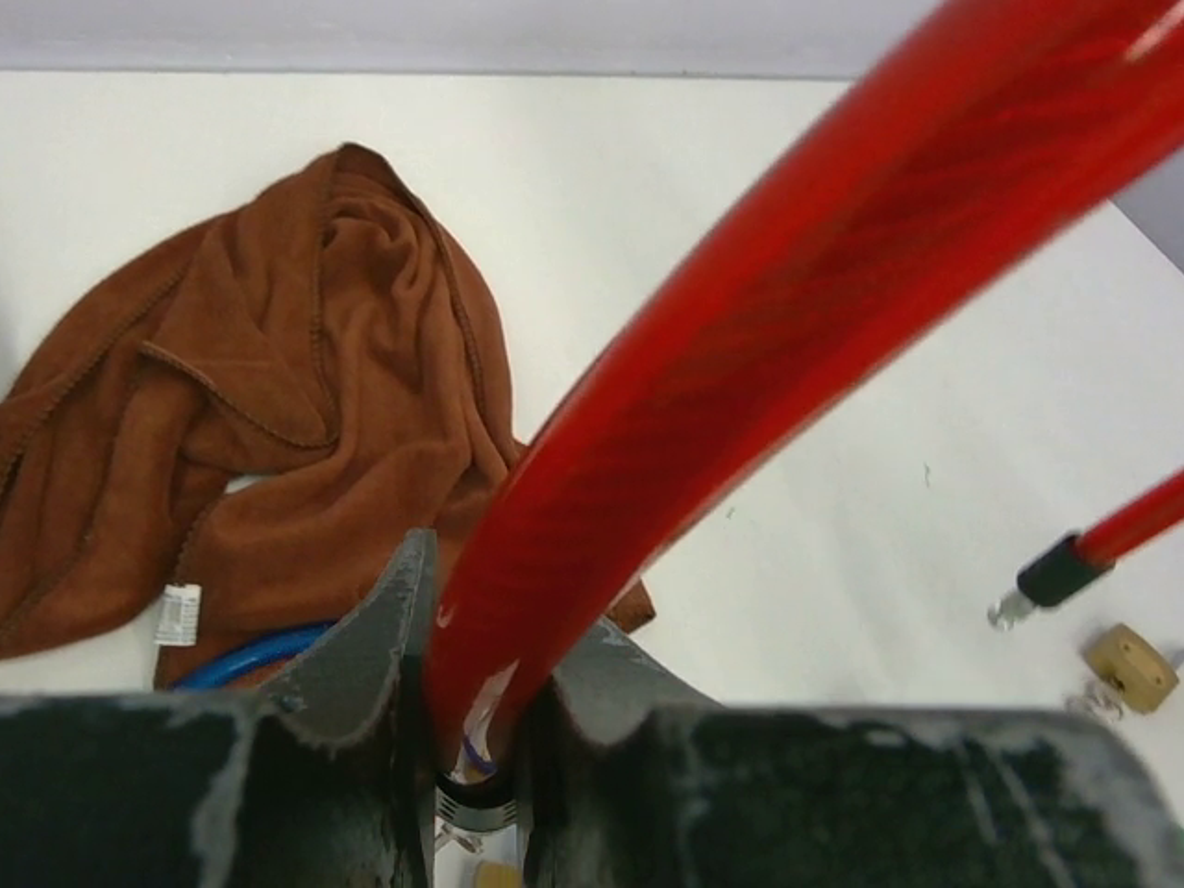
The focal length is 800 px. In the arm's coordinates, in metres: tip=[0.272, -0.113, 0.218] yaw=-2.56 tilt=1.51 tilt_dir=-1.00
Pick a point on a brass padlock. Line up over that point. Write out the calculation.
Brass padlock: pixel (1127, 665)
Spot straight below the gripper: (387, 799)
Offset right in the image: about 0.370 m
Offset up in the image: about 0.074 m
Image right, in the arm's axes = (cos(yaw), sin(yaw)) = (cos(-2.56), sin(-2.56)) = (-0.836, -0.549)
Image up, in the arm's axes = (-sin(yaw), cos(yaw)) = (0.549, -0.836)
Move = offset right * image right + offset up * image up = 0.370 * (-0.836, -0.549) + 0.074 * (0.549, -0.836) = (-0.269, -0.265) m
New position = tip + move = (0.272, -0.113) + (-0.269, -0.265) = (0.003, -0.378) m
Length of the move = sqrt((-0.269)^2 + (-0.265)^2) = 0.378 m
Lined up before moving (within 0.02 m)? 0.378 >= 0.02, so no
